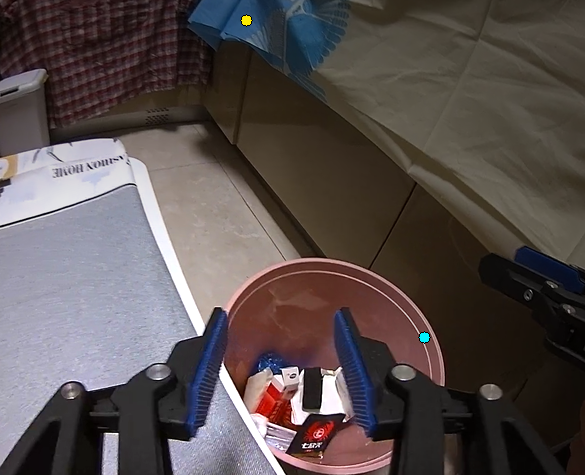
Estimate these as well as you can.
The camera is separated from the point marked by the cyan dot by thirty-three centimetres.
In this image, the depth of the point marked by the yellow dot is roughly fifty-eight centimetres.
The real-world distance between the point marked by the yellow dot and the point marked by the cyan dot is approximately seventy-three centimetres.
